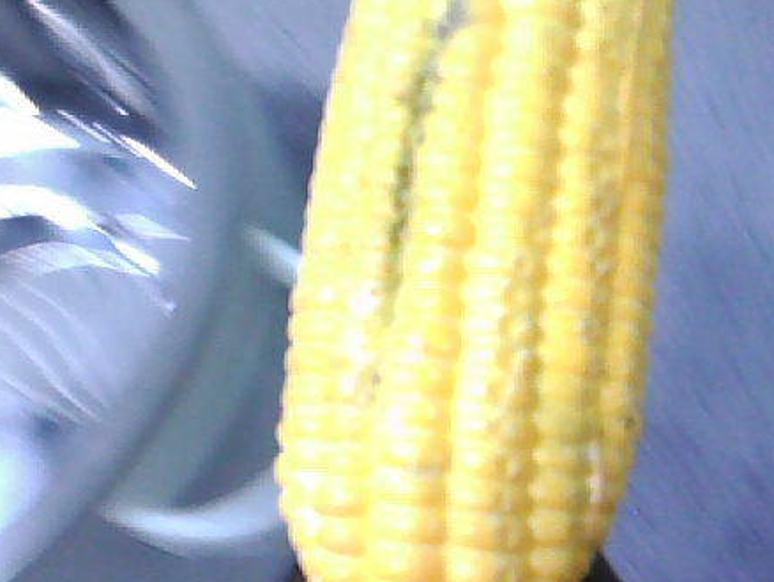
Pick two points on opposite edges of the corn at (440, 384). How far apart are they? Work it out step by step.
Real size ≈ 3.8 cm
Endpoints: (289, 369), (639, 405)
Size in pixels = sqrt((639 - 289)^2 + (405 - 369)^2) = 352 px
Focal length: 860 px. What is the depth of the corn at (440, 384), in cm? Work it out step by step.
Depth = focal length * real size / size in pixels = 860 * 3.8 / 352 = 9.3 cm
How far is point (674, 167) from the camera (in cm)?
34.7
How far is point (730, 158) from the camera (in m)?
0.346
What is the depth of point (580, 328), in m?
0.088
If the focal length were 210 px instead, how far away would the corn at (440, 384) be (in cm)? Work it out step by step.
Depth = focal length * real size / size in pixels = 210 * 3.8 / 352 = 2.3 cm
